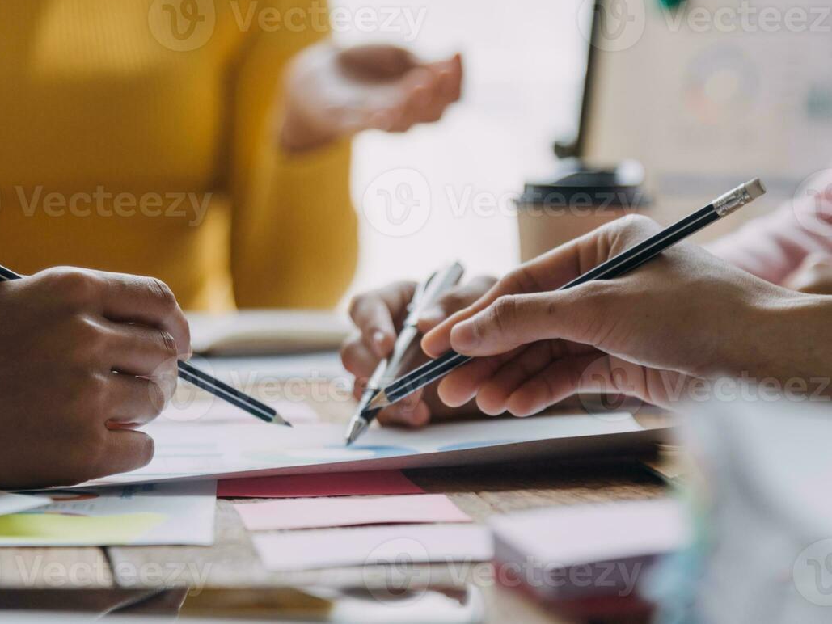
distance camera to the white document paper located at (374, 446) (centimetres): 66.0
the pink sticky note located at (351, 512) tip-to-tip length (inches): 3.6
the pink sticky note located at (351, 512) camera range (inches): 22.6
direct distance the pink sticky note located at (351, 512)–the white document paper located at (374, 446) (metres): 0.088
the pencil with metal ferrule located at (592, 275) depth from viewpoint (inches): 25.4
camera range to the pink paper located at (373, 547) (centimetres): 53.2
